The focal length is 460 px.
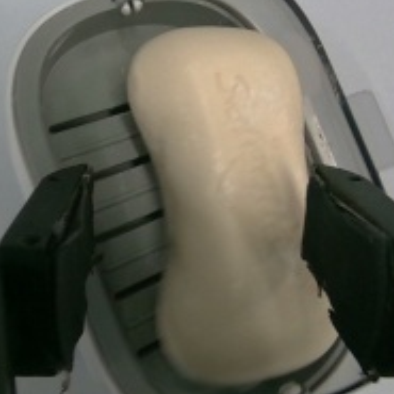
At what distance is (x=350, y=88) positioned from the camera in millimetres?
182

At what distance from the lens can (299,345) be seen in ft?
0.364

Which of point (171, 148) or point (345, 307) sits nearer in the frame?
point (345, 307)

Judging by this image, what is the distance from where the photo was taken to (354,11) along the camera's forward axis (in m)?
0.182

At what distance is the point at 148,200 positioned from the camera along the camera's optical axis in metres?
0.127

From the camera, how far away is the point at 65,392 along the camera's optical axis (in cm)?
16.5

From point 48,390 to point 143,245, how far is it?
0.079 metres

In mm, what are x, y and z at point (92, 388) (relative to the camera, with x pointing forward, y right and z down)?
(167, -38, 69)

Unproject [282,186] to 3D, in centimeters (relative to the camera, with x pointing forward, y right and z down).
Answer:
(11.3, 2.0, -0.3)

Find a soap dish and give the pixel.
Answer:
(33, 98)

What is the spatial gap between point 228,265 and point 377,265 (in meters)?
0.040

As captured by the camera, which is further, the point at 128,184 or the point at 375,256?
the point at 128,184

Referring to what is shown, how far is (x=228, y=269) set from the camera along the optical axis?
108mm

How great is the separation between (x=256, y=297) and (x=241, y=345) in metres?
0.012

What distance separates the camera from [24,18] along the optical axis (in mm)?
167

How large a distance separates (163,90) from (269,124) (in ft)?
0.089

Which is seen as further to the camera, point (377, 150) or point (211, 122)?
point (377, 150)

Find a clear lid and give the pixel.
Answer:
(337, 92)

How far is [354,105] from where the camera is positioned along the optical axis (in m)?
0.182
